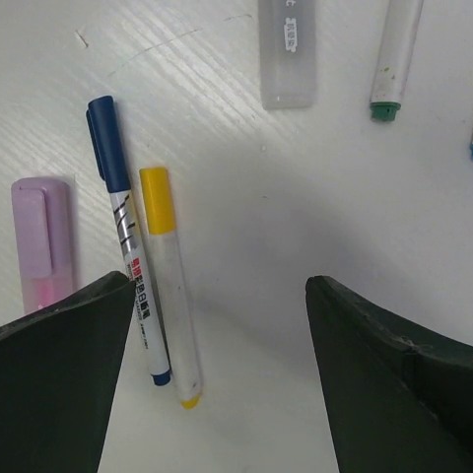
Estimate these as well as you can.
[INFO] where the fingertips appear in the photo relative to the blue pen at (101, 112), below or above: Below.
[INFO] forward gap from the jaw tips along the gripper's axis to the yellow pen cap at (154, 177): 5.0 cm.
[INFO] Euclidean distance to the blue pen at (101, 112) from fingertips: 8.9 cm.
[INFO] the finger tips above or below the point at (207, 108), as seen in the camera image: Below.
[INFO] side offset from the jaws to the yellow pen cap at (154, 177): 3.0 cm to the left.
